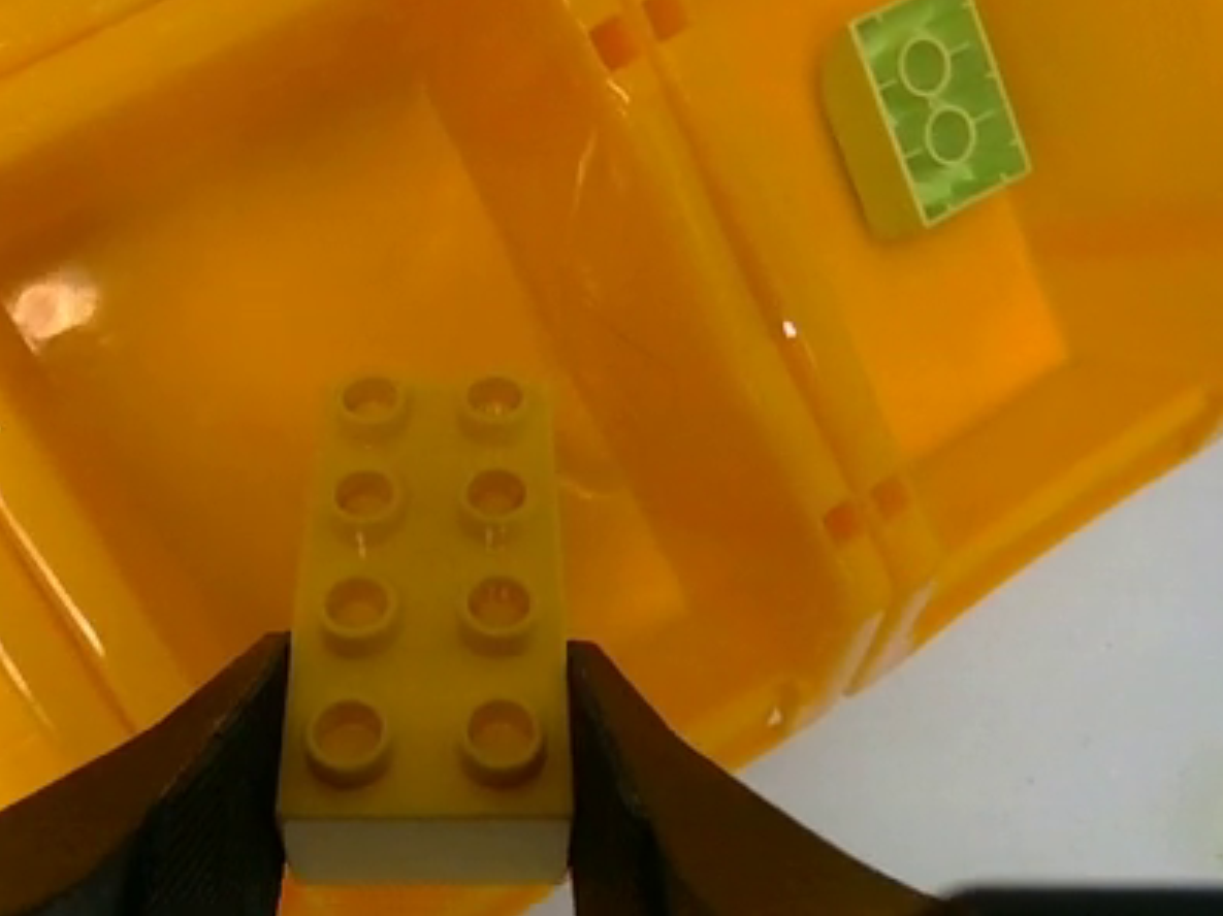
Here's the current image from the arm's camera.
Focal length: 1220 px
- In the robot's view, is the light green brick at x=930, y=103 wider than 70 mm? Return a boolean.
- False
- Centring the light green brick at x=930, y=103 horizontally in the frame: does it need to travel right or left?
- Left.
